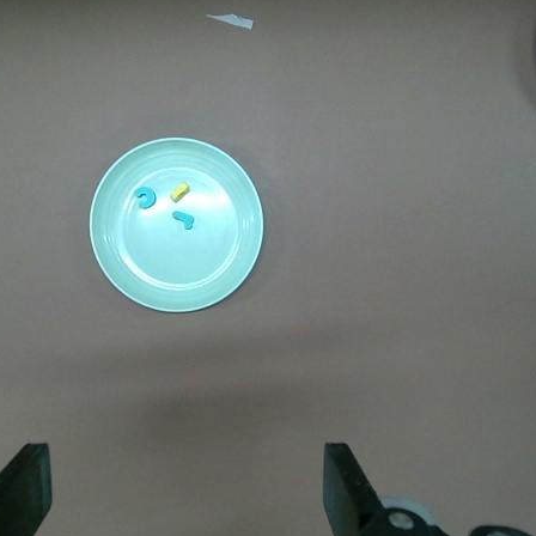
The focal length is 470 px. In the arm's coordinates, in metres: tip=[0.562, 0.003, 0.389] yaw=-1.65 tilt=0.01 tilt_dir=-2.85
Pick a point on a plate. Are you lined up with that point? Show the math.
Plate: pixel (178, 255)
Spot straight below the gripper: (208, 300)
Offset right in the picture: about -0.034 m
Offset up in the picture: about 0.052 m
Picture right, in the arm's axes = (cos(yaw), sin(yaw)) = (cos(-1.65), sin(-1.65)) = (-0.079, -0.997)
Picture up, in the arm's axes = (-sin(yaw), cos(yaw)) = (0.997, -0.079)
Move = offset right * picture right + offset up * picture up = -0.034 * (-0.079, -0.997) + 0.052 * (0.997, -0.079) = (0.055, 0.030) m
New position = tip + move = (0.562, 0.003) + (0.055, 0.030) = (0.617, 0.033) m
Length of the move = sqrt(0.055^2 + 0.030^2) = 0.063 m
Lined up (within 0.02 m)? 0.063 >= 0.02, so no
